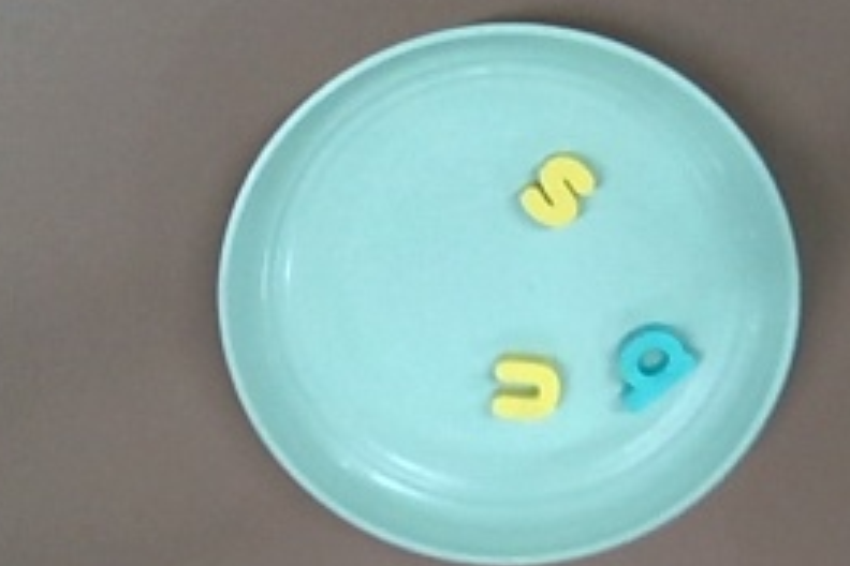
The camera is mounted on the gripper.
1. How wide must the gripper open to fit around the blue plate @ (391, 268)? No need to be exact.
Best guess: 20 cm.
